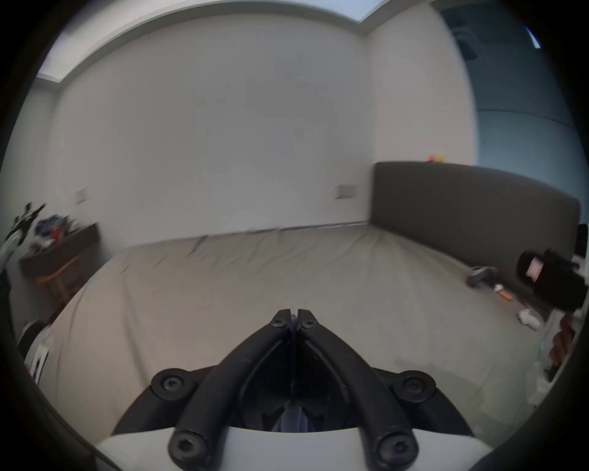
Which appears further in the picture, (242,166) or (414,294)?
(242,166)

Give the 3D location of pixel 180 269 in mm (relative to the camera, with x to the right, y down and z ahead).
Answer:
(-530, 154, 693)

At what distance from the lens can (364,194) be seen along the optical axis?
4.368 feet

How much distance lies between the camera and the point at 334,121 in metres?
1.076

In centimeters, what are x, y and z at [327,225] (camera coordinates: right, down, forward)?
(25.1, -8.3, 132.1)

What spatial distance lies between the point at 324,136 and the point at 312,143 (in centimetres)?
10.9

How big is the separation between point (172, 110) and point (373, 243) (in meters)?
1.542

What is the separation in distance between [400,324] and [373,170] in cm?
124.2

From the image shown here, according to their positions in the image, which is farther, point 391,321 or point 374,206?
point 374,206

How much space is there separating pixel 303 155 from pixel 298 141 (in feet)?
0.335

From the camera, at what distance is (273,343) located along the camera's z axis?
7.3 centimetres

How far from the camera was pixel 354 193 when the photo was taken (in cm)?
130.3

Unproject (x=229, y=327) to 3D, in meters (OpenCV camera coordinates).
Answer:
(-0.178, 0.252, 0.416)

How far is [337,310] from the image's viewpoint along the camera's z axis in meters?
0.489

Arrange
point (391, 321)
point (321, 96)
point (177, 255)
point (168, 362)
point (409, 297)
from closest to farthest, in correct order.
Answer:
point (168, 362) → point (391, 321) → point (409, 297) → point (177, 255) → point (321, 96)

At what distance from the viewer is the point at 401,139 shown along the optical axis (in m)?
0.976

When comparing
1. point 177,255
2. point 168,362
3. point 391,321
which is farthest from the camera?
point 177,255

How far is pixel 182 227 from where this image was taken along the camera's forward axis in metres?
1.012

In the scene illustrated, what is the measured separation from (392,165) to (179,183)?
1447 mm

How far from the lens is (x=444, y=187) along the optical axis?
685mm

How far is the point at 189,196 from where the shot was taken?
97.1 centimetres

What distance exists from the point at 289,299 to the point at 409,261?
0.623 metres

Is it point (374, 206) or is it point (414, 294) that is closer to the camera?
point (414, 294)
